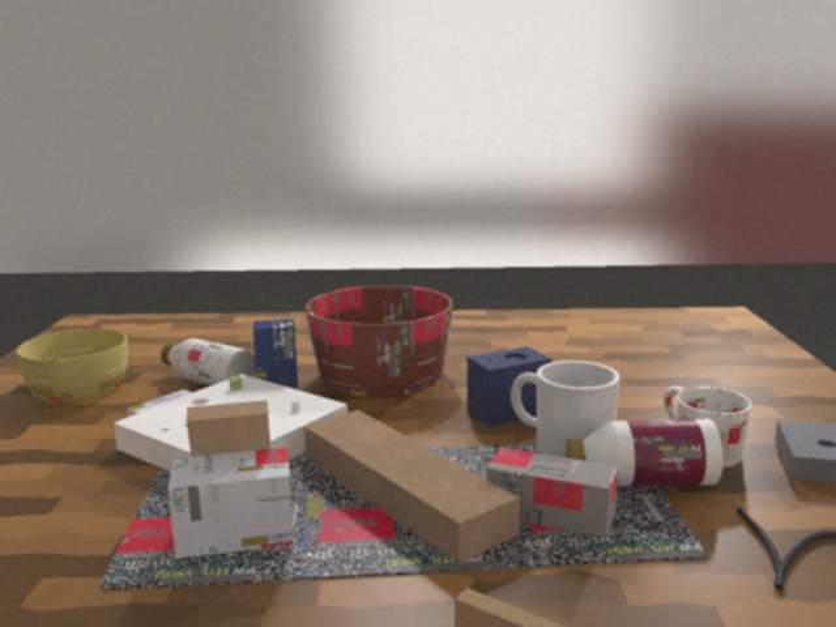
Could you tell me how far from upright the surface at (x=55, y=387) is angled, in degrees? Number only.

14

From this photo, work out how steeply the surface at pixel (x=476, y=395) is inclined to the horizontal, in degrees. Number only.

90

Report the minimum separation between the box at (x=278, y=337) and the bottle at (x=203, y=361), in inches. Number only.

0.5

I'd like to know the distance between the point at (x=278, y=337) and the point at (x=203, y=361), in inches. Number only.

4.5

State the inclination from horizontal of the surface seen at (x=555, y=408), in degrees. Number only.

89

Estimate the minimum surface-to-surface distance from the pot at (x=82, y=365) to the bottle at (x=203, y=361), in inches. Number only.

1.6

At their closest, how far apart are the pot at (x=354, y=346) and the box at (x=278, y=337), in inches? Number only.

0.7

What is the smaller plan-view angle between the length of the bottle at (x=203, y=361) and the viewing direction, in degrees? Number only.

57

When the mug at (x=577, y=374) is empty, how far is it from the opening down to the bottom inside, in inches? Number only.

3.3

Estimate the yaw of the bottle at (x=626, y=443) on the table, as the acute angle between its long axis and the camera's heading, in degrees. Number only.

90

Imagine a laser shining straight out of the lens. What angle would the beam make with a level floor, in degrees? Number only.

16

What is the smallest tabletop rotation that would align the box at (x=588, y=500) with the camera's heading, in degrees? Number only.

67

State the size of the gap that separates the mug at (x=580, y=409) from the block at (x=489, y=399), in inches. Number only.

1.1

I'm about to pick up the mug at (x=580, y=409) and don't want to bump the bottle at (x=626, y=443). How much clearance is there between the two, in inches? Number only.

0.2

